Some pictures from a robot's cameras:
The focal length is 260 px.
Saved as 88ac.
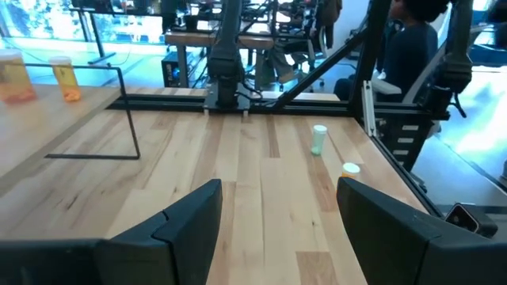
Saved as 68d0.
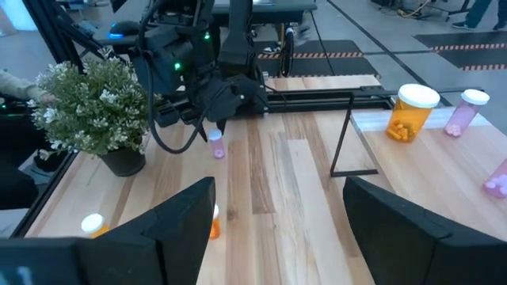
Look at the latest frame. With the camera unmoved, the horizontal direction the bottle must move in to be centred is left.
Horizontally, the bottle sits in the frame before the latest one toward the left.
